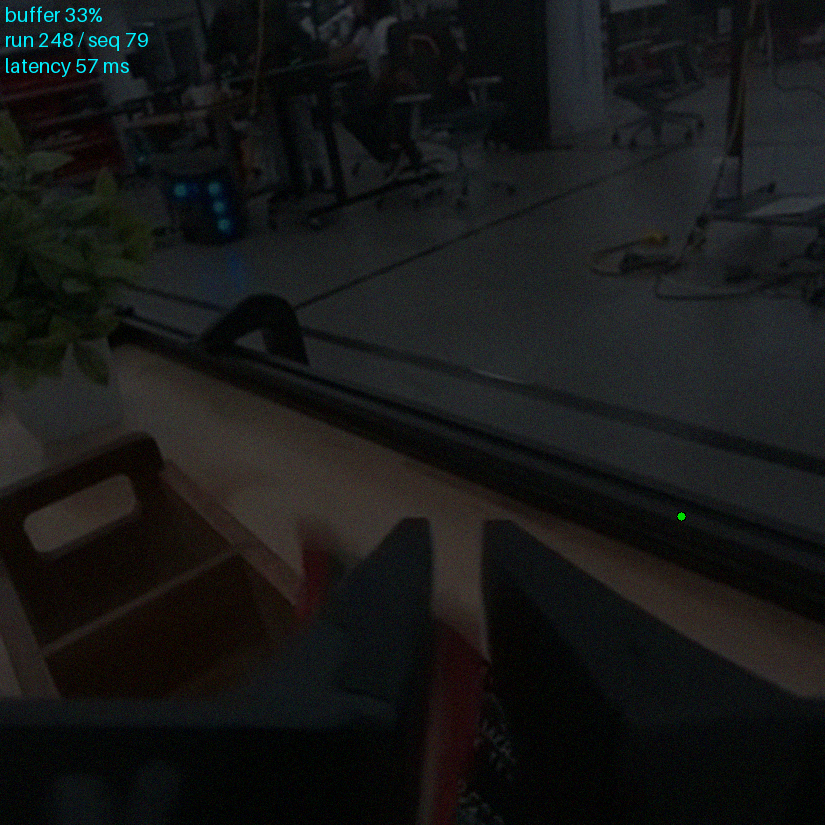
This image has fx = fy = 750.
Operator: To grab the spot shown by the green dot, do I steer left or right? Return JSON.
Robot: {"result": "right"}
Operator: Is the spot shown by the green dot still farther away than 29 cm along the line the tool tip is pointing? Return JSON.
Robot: {"result": false}
